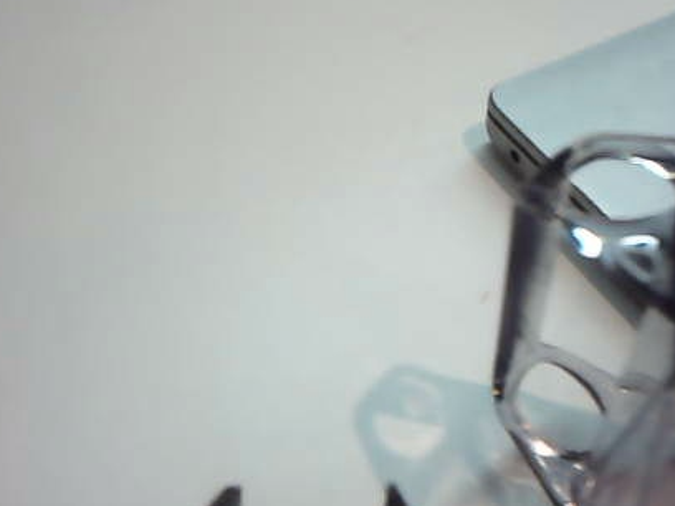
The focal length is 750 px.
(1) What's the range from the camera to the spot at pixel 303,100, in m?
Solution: 0.278 m.
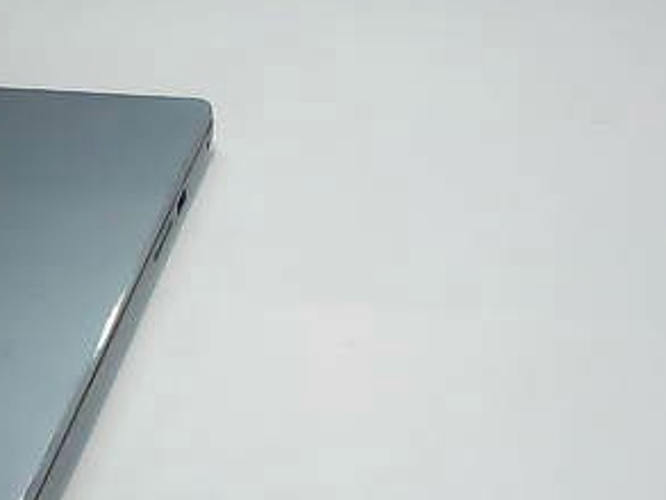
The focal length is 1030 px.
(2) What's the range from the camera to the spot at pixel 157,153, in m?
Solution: 0.398 m.
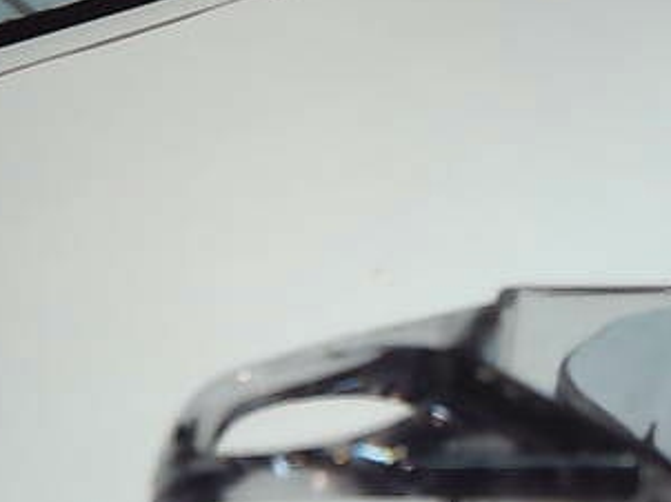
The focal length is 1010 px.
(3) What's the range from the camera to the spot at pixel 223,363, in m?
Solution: 0.236 m.
